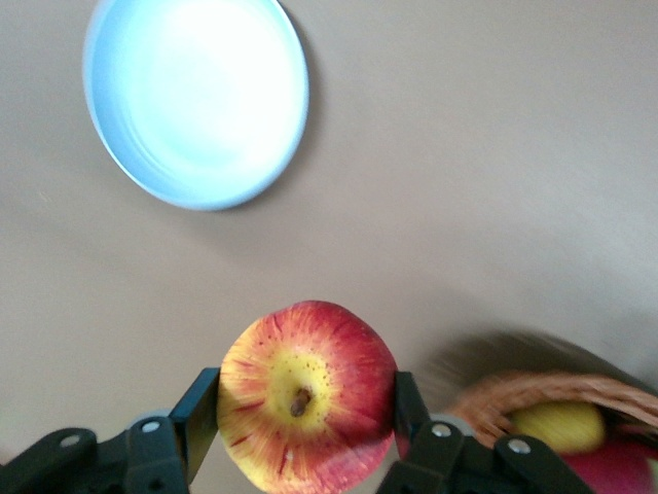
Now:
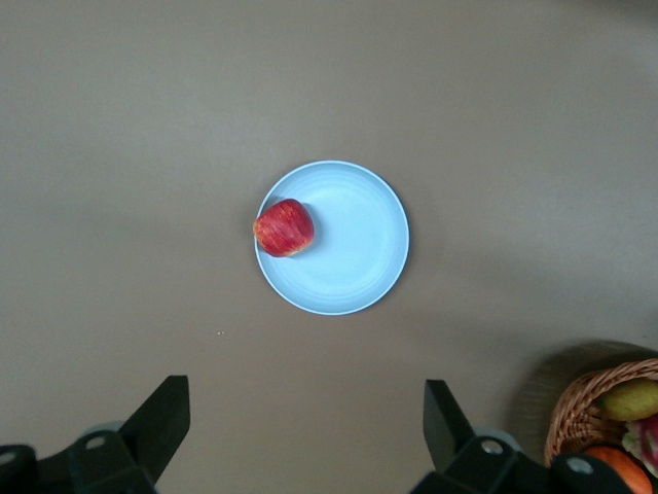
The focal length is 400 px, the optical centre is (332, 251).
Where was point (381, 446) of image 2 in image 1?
hidden
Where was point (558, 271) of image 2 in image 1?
[516, 222]
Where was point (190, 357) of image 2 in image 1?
[4, 220]
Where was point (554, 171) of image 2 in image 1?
[557, 62]
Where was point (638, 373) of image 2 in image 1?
[575, 390]
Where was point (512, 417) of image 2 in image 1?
hidden
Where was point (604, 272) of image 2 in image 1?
[581, 240]
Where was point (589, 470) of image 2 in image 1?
on the gripper
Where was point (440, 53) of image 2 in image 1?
out of view
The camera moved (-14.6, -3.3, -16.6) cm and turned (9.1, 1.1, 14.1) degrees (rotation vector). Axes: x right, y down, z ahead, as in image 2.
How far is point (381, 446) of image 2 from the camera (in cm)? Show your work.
Match in image 1: hidden, so can't triangulate
Depth by eye ≈ 56.8 cm
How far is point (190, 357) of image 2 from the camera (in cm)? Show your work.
Match in image 1: (4, 220)
Lens distortion: small
Corrected for the turn = (4, 220) rotated by (-9.1, -1.1, -14.1) degrees = (-4, 368)
Shift in x = -4 - 190 = -194 px
Pixels from centre = -4 - 332 = -336 px
Depth = (focal length × move right - pixels from centre × move ahead) / shift = (400 × (-14.6) - (-336) × (-16.6)) / (-194) = (-5840 - 5577.6) / (-194) = -11417.6 / (-194) = 58.9 cm
